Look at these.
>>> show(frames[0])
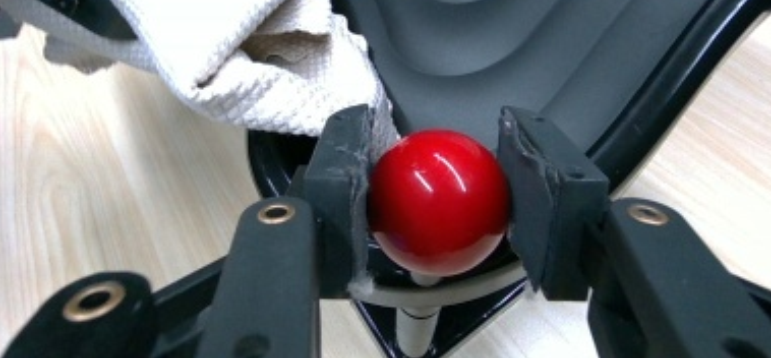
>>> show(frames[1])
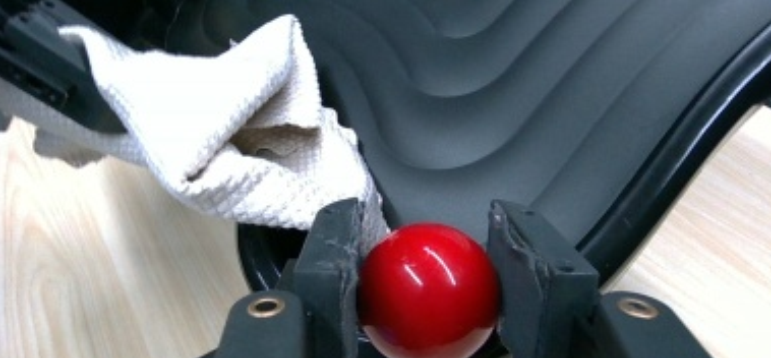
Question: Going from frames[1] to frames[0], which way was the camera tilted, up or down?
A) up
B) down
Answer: B)

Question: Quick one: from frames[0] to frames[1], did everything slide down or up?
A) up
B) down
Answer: B)

